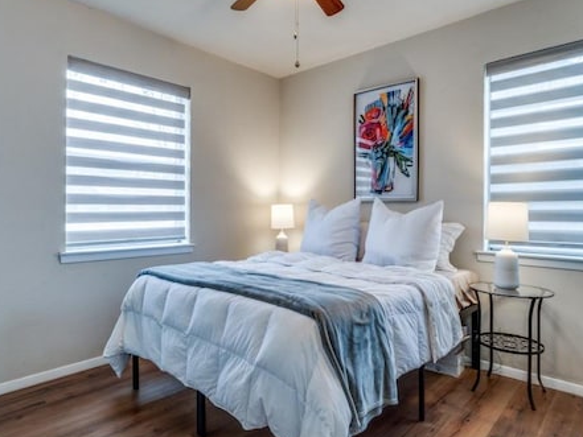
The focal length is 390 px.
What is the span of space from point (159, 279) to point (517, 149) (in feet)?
8.51

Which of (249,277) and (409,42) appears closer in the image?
(249,277)

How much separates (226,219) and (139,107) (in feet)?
4.27

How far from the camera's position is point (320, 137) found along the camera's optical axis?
398 cm

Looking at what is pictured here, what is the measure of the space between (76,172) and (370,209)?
98.2 inches

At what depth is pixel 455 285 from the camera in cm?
263

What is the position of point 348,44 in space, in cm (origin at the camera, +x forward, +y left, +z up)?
(347, -49, 154)

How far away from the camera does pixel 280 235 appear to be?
13.0 ft

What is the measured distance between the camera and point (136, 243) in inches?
121

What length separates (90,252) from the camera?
274 cm

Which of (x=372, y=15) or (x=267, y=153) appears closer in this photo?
(x=372, y=15)

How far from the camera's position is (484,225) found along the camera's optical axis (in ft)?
9.83

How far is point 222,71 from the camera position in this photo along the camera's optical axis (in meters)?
3.70

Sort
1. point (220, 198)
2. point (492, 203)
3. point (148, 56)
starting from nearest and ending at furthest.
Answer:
1. point (492, 203)
2. point (148, 56)
3. point (220, 198)

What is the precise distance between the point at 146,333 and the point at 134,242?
1034 mm

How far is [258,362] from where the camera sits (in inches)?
63.1

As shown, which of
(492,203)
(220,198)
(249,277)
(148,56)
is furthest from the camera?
(220,198)

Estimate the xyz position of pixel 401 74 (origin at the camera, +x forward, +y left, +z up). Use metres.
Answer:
(3.42, -0.92, 1.24)

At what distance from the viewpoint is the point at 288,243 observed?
13.9ft

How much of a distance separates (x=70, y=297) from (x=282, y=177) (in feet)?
8.01

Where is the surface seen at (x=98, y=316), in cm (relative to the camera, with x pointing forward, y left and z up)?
(281, 148, -75)

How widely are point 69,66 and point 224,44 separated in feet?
4.35

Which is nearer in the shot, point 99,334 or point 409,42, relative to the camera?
point 99,334
